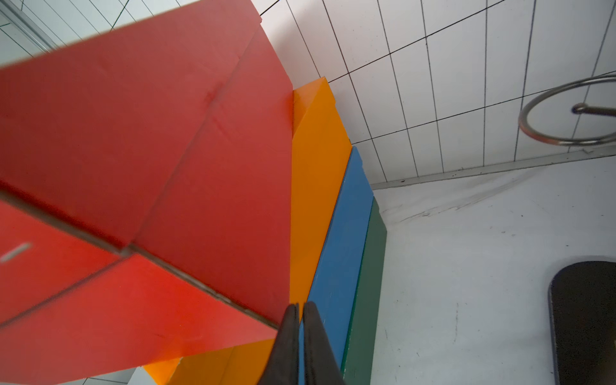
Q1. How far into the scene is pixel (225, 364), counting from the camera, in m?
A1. Looks like 0.157 m.

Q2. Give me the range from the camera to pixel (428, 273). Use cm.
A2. It's 41.5 cm away.

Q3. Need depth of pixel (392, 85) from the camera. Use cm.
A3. Somewhere near 43.0 cm.

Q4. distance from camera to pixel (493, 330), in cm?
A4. Looks like 32.3 cm.

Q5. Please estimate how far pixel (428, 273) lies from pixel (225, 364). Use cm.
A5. 39.6 cm

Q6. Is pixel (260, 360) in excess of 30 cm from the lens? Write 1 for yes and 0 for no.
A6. 0

